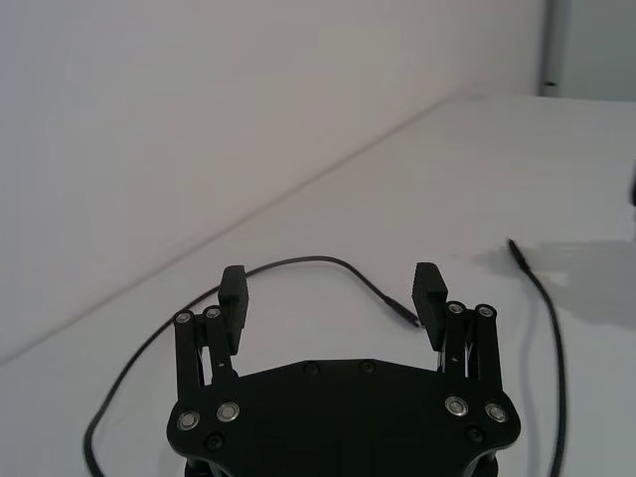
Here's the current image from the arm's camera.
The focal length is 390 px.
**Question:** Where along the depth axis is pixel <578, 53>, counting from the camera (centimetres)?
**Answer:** 88.9

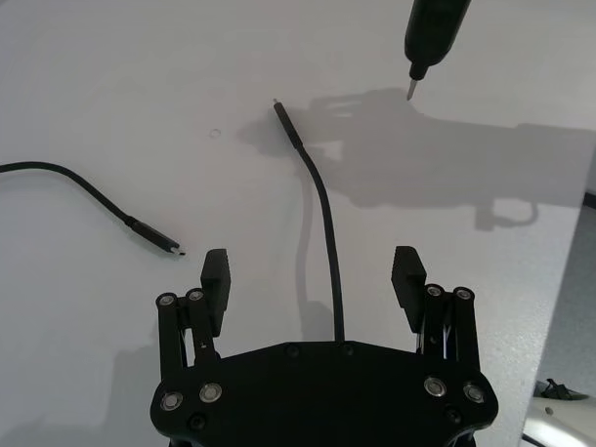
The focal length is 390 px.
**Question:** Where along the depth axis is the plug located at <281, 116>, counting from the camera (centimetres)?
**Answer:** 28.3

